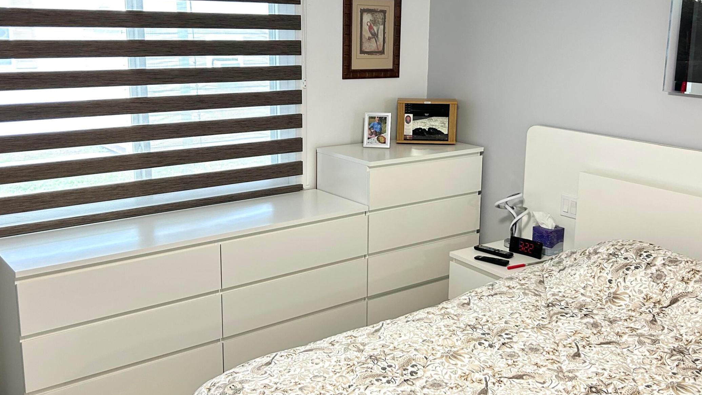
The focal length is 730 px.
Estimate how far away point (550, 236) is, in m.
3.658
